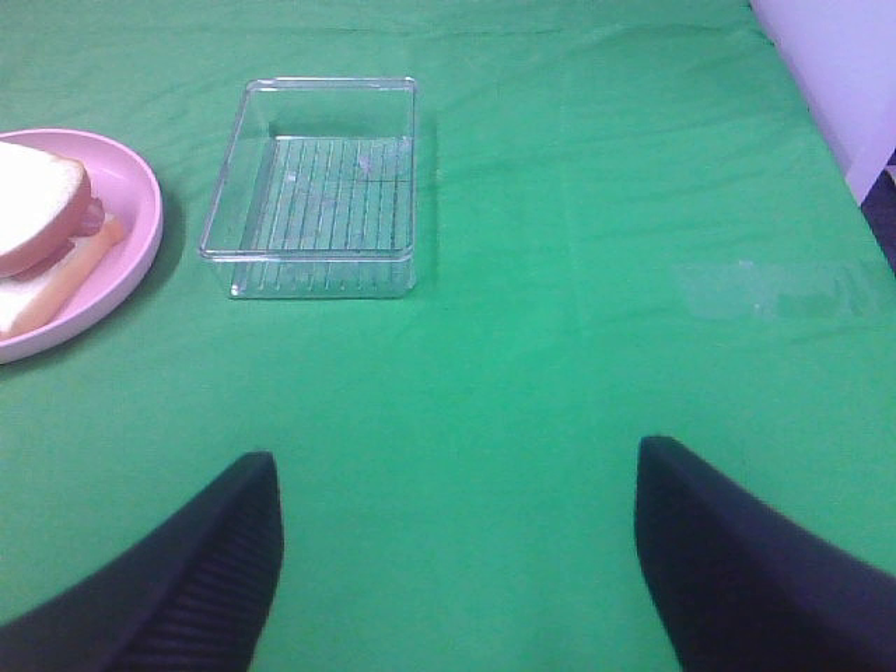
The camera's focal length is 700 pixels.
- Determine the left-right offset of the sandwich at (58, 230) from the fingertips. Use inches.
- Left 9.2 inches.
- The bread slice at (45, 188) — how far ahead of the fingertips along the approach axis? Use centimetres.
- 35.1 centimetres.
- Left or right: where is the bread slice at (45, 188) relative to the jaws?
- Left.
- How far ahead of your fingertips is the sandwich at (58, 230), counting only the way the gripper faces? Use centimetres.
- 33.0 centimetres.
